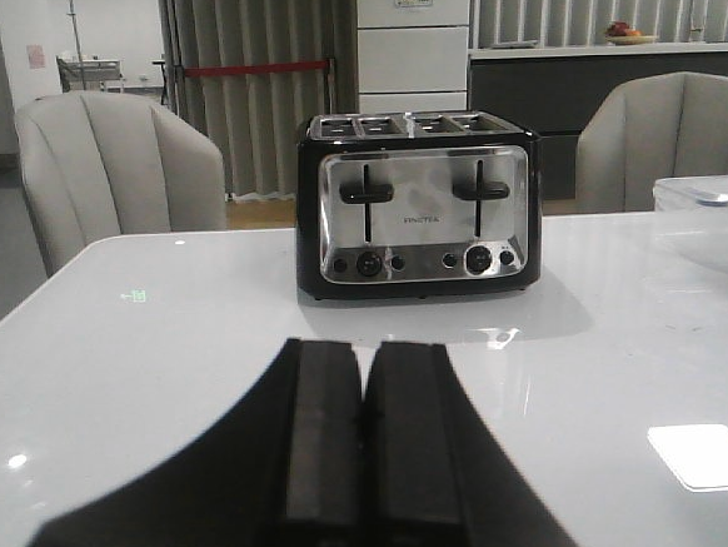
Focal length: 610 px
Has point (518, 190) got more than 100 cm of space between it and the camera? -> No
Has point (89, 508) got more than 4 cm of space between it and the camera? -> Yes
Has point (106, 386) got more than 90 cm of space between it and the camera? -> No
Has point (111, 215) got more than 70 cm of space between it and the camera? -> Yes
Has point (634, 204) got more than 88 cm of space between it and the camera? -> Yes
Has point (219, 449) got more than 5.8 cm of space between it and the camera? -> Yes
